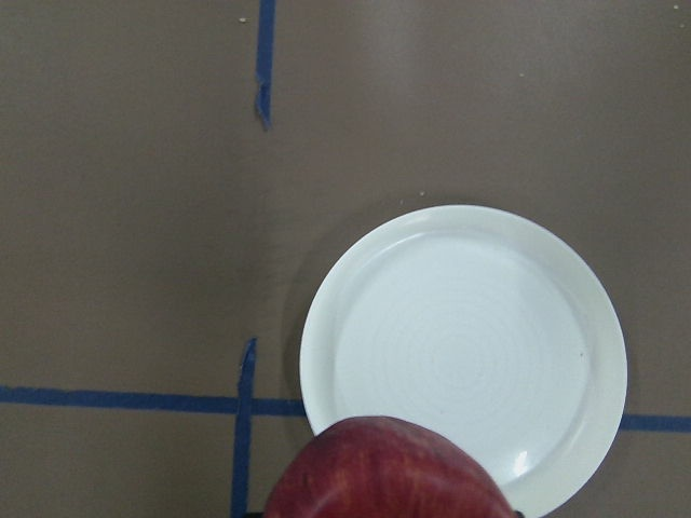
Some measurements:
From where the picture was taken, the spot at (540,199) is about 31.9cm away.
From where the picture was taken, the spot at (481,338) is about 30.6cm away.
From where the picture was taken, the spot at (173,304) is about 30.5cm away.
